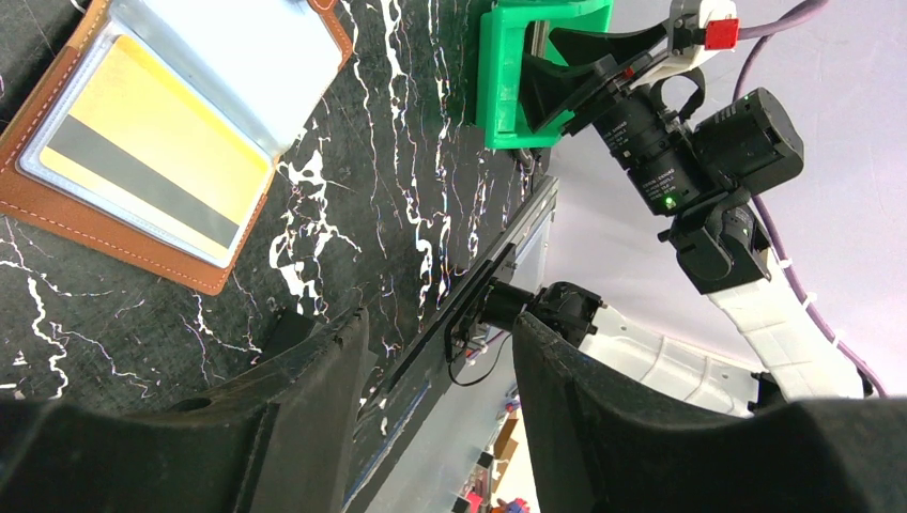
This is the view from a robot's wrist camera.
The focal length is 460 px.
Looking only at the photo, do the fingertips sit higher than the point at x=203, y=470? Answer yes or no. Yes.
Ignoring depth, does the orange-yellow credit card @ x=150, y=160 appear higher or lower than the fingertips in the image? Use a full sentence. The orange-yellow credit card @ x=150, y=160 is higher in the image.
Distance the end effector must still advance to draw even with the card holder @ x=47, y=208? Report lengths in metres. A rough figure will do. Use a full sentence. The fingertips would draw even with the card holder @ x=47, y=208 after a forward move of 0.03 m.
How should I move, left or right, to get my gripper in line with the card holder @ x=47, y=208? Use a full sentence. Aligning the TCP with the card holder @ x=47, y=208 requires a shift to the left.
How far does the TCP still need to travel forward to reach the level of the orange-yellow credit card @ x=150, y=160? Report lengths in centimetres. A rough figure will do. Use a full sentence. The along-axis distance from the fingertips to the orange-yellow credit card @ x=150, y=160 works out to 6 cm.
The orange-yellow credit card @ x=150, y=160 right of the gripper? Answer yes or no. No.
